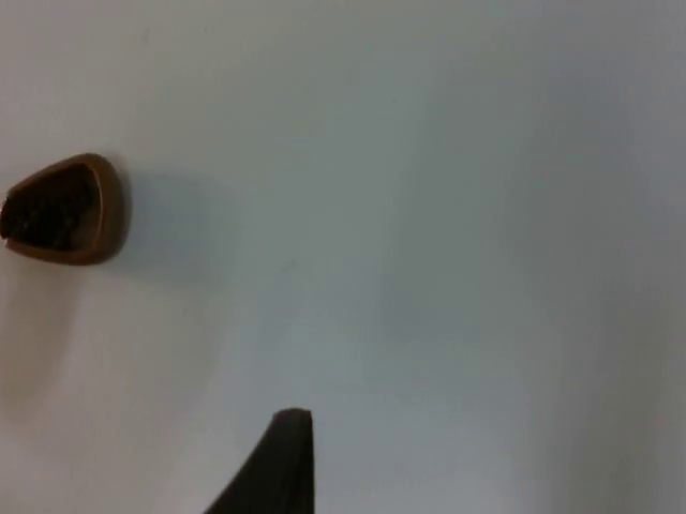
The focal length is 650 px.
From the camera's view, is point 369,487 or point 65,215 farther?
point 65,215

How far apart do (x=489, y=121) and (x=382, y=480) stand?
0.758 ft

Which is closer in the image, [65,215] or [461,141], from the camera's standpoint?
[461,141]

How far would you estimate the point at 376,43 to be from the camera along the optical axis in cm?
44.0

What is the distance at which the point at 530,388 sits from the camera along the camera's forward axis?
0.381 m

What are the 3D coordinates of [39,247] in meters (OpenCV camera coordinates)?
(-0.204, -0.019, 0.445)

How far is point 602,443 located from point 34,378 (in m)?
0.365

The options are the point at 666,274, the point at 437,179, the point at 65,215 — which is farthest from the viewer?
the point at 65,215

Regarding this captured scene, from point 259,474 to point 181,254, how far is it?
14.37 inches

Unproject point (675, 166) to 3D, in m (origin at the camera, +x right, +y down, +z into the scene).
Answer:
(0.195, -0.064, 0.386)

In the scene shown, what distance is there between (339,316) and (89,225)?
7.20 inches

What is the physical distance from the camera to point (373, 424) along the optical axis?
396 mm

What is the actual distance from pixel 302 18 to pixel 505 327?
0.251 metres

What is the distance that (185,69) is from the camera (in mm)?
467

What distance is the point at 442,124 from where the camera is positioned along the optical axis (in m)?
0.420

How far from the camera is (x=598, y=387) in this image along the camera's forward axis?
1.224 feet

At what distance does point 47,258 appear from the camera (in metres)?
0.448

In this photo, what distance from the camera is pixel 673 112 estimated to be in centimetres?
39.1

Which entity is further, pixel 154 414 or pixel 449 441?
pixel 154 414

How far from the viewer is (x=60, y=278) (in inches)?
18.05

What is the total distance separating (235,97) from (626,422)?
1.057 ft

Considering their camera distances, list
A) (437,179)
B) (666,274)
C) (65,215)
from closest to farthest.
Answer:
(666,274) → (437,179) → (65,215)

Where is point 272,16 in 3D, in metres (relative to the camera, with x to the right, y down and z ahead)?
(-0.048, -0.181, 0.460)
